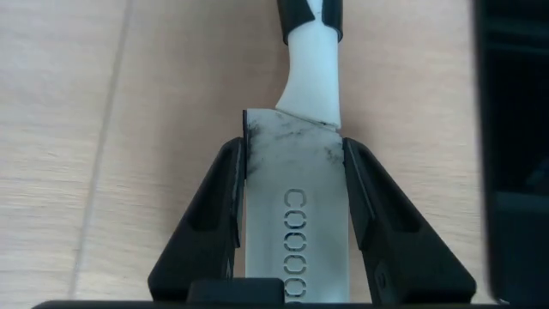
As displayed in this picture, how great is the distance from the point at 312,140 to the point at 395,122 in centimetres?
7.1

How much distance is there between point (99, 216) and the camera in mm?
146

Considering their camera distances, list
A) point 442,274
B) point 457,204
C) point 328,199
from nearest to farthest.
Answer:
point 442,274 → point 328,199 → point 457,204

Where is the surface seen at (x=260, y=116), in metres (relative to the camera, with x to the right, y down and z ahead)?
(-0.006, -0.017, 0.125)

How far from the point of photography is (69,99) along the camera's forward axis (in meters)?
0.16

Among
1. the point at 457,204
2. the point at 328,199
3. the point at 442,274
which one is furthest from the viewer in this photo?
the point at 457,204

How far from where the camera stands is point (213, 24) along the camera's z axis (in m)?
0.18

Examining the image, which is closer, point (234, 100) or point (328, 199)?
point (328, 199)

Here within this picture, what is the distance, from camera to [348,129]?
0.16 meters

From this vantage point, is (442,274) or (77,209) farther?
(77,209)

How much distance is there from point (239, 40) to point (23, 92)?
12.7 cm

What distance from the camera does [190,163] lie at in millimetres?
155

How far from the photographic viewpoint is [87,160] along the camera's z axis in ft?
0.50

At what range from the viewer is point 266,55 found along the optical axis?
0.17 m

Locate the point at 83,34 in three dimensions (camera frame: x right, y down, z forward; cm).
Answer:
(-11.5, -7.2, 16.9)

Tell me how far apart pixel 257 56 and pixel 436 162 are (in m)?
0.12

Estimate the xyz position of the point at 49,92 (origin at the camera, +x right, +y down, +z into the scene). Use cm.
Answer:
(-12.8, -3.5, 15.9)

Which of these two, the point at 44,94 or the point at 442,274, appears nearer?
the point at 442,274

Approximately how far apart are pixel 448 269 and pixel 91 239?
15.6 cm

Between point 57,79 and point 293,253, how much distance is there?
164 millimetres

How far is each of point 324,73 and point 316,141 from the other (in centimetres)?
3.3

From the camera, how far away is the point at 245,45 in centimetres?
17.5

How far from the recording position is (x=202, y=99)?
16.5cm
